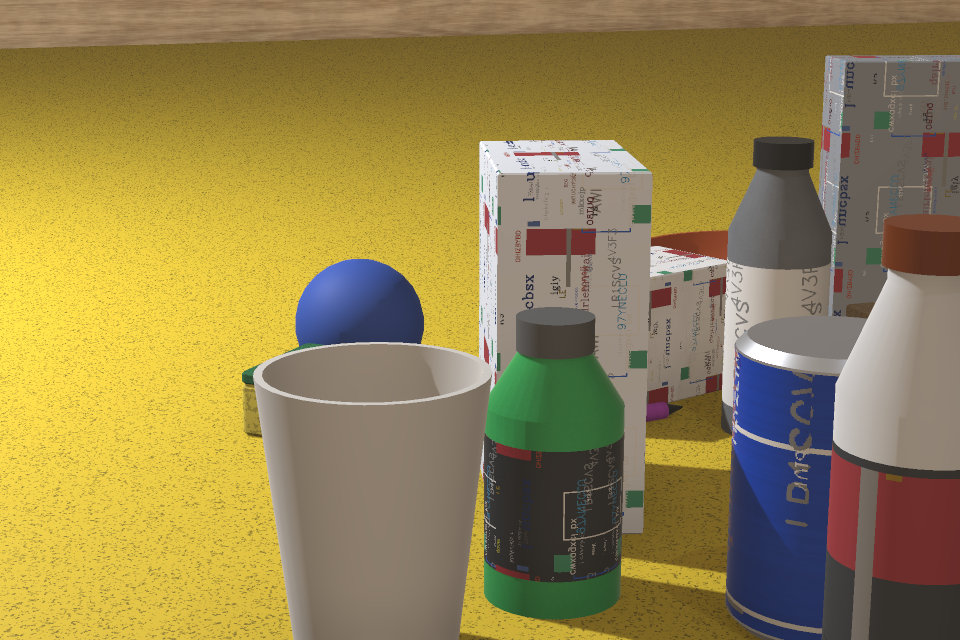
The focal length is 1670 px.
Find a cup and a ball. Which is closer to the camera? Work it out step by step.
Cup: pixel (374, 484), depth ≈ 54.8 cm
Ball: pixel (359, 306), depth ≈ 90.5 cm
Compare the depths: 54.8 < 90.5
Closer to the camera: cup
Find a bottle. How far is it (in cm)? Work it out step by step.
Location: (553, 473)
Edges: (550, 618), (556, 307)
Apparent size = sqrt((556 - 550)^2 + (618 - 307)^2) = 311 px
Physical size ≈ 11.8 cm
Distance = focal length * physical size / apparent size = 1670 * 11.8 / 311 = 63.4 cm
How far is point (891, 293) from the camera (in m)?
0.498
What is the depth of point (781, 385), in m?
0.584
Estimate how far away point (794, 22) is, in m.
4.115
